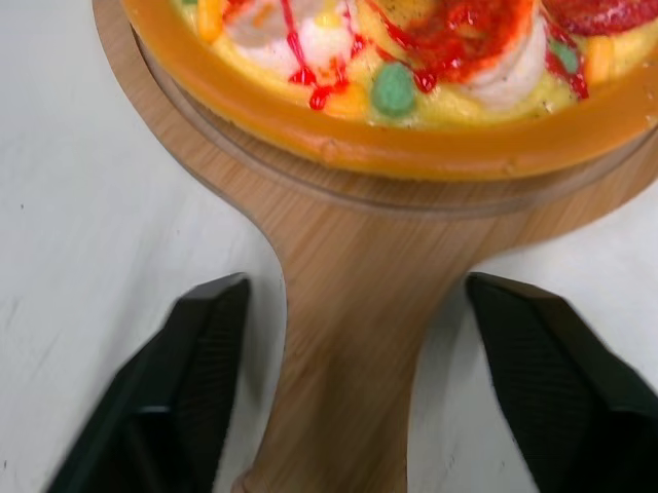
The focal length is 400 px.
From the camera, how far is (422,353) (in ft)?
0.309

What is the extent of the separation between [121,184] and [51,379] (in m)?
0.052

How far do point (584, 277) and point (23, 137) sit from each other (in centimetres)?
15.8

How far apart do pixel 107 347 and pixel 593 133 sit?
124 millimetres

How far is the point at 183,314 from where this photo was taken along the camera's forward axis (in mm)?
77

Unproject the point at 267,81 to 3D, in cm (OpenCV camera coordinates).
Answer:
(-1.4, -3.9, 9.5)

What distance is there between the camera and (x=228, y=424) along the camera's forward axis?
0.078 meters

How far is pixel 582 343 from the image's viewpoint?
0.067m

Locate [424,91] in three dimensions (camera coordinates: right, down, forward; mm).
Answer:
(21, -35, 90)

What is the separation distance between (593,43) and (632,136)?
0.023 metres

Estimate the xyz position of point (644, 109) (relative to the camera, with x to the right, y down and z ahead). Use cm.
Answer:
(7.1, -3.1, 9.0)

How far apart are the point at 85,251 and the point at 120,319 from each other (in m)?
0.021

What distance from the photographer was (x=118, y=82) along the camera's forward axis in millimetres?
115

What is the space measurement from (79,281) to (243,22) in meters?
0.076

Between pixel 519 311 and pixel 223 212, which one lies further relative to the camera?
pixel 223 212

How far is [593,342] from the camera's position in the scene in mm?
68

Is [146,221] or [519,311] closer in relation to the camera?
[519,311]

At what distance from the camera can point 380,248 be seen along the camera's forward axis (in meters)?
0.098

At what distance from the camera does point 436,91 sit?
9.1 centimetres

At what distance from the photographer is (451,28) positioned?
0.089 meters
